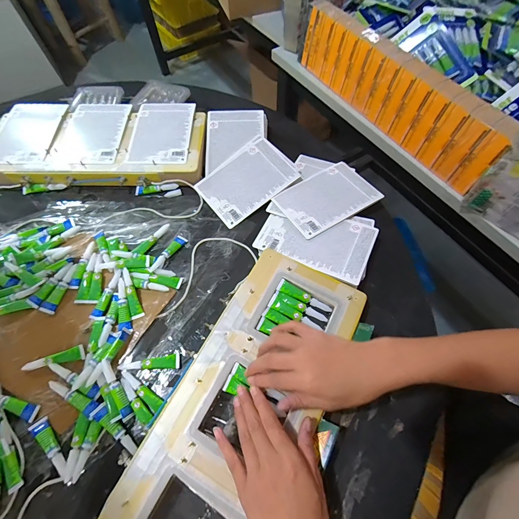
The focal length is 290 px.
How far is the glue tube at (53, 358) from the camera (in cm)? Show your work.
Edges: (21, 367), (85, 354)
Real size ≈ 9.1 cm
Apparent size = √((85 - 21)² + (367 - 354)²) = 65 px
Depth = focal length × real size / apparent size = 290 × 9.1 / 65 = 40.6 cm
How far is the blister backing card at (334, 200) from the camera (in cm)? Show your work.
Edges: (272, 200), (383, 195)
Real size ≈ 20.2 cm
Apparent size = √((383 - 272)² + (200 - 195)²) = 111 px
Depth = focal length × real size / apparent size = 290 × 20.2 / 111 = 52.8 cm
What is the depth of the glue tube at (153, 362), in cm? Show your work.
Edges: (118, 369), (180, 354)
Real size ≈ 8.9 cm
Apparent size = √((180 - 118)² + (369 - 354)²) = 64 px
Depth = focal length × real size / apparent size = 290 × 8.9 / 64 = 40.3 cm
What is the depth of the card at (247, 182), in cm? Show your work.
Edges: (212, 209), (283, 153)
Real size ≈ 17.1 cm
Apparent size = √((283 - 212)² + (209 - 153)²) = 90 px
Depth = focal length × real size / apparent size = 290 × 17.1 / 90 = 55.1 cm
